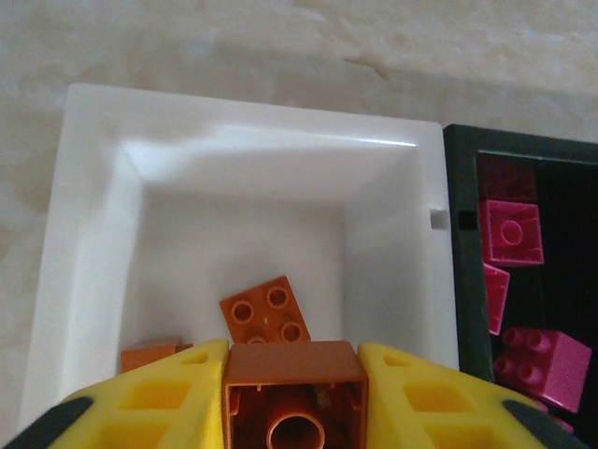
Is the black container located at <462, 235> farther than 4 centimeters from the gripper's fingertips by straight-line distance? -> yes
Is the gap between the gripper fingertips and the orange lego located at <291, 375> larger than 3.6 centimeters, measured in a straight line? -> no
